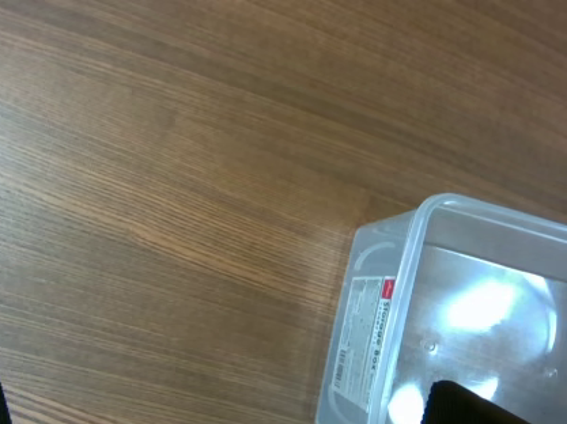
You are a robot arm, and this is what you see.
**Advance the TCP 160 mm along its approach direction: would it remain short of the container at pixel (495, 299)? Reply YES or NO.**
YES

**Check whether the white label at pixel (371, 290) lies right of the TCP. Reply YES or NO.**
YES

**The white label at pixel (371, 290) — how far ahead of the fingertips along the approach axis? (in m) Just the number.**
0.165

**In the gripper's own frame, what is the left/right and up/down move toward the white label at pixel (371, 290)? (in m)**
right: 0.095 / down: 0.073

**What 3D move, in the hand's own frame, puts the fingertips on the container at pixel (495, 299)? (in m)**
right: 0.229 / down: 0.127 / forward: 0.237

